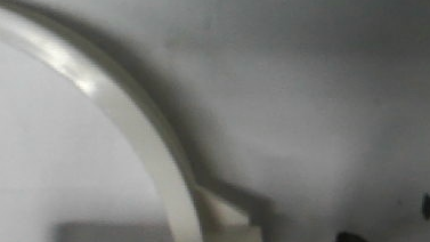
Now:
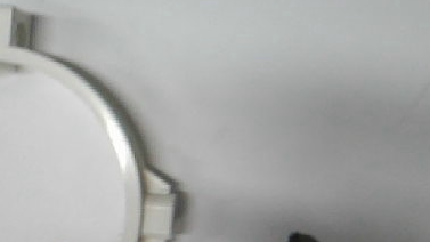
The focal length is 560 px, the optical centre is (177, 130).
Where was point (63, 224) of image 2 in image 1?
out of view
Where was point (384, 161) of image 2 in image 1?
out of view
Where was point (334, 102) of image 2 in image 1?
out of view
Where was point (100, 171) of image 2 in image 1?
out of view
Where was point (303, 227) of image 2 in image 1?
out of view
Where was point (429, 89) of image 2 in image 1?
out of view
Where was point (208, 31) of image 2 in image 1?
out of view
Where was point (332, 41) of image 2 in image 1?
out of view
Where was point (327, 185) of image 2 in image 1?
out of view
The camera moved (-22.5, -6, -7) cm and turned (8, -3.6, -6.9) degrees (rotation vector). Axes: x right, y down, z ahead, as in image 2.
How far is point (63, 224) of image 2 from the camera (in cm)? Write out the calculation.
Same point in image 1: out of view, so can't triangulate
Depth ≈ 23.1 cm
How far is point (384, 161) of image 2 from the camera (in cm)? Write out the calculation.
Same point in image 1: out of view, so can't triangulate
Depth ≈ 21.7 cm
